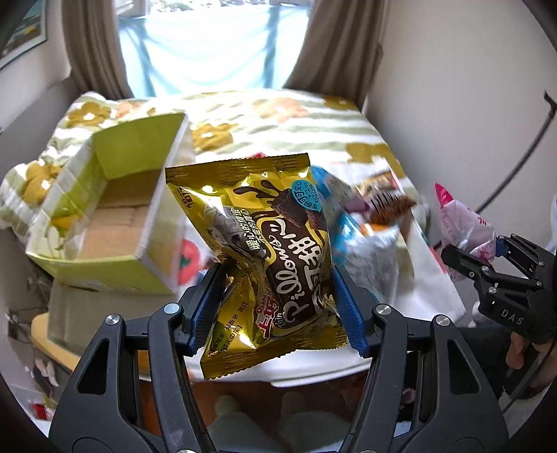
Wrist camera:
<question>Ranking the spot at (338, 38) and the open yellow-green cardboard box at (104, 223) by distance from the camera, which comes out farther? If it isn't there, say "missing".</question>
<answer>The spot at (338, 38)</answer>
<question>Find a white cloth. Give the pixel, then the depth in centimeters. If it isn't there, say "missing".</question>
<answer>(428, 279), 26.0 cm</answer>
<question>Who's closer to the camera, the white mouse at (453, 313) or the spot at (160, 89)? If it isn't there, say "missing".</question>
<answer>missing</answer>
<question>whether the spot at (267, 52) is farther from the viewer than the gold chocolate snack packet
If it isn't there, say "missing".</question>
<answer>Yep</answer>
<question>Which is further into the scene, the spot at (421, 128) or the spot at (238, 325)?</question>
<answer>The spot at (421, 128)</answer>
